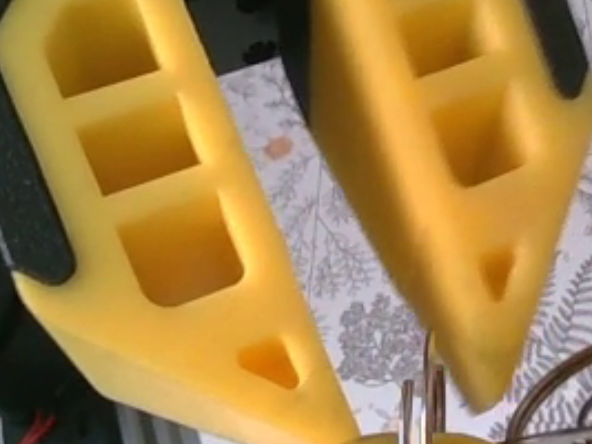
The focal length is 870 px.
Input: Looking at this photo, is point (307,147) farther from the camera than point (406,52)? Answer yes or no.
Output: yes
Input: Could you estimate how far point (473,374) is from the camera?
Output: Roughly 100 millimeters from the viewpoint.
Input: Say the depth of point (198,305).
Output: The depth is 93 millimeters.
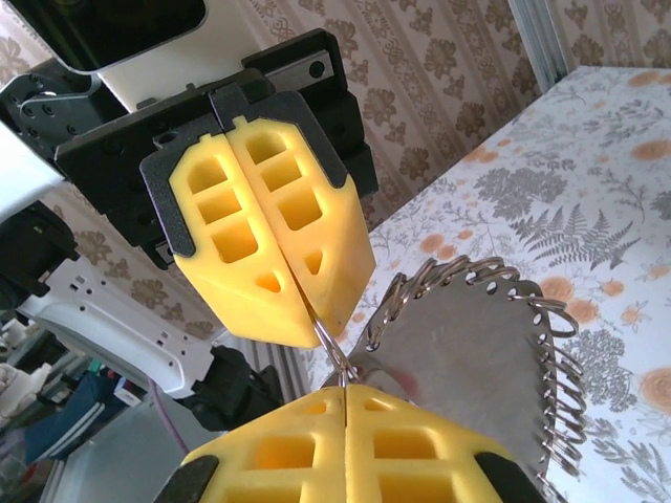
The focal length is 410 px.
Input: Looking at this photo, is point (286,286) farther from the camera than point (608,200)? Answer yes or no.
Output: no
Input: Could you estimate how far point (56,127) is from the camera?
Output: Roughly 212 millimeters from the viewpoint.
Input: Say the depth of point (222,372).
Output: The depth is 502 millimeters.
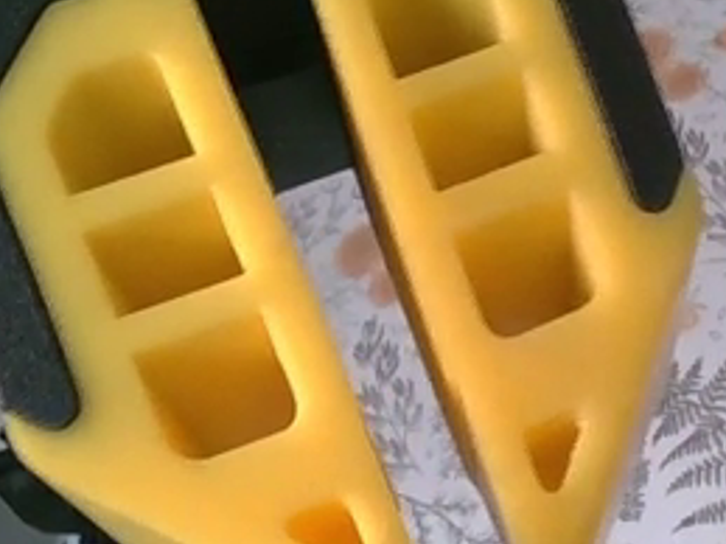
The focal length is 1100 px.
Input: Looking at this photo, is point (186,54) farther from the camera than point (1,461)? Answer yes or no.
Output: no
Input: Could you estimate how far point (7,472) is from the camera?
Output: Roughly 502 millimeters from the viewpoint.
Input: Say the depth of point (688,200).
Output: The depth is 93 millimeters.
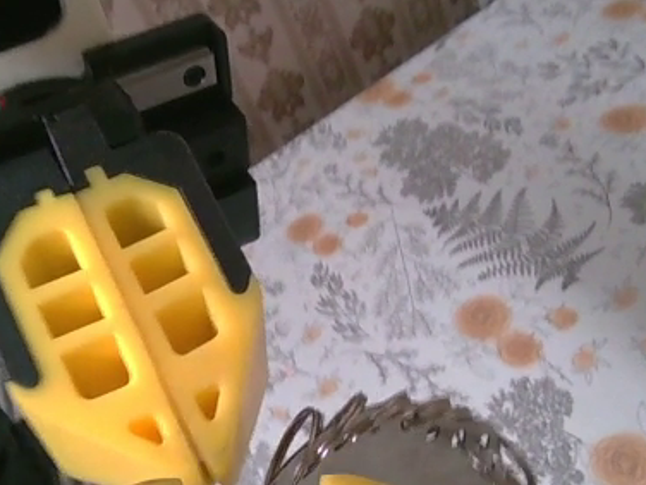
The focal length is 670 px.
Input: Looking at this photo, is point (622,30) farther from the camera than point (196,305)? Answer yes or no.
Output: yes
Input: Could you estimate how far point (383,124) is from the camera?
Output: Roughly 756 millimeters from the viewpoint.
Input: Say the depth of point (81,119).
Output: The depth is 138 millimeters.
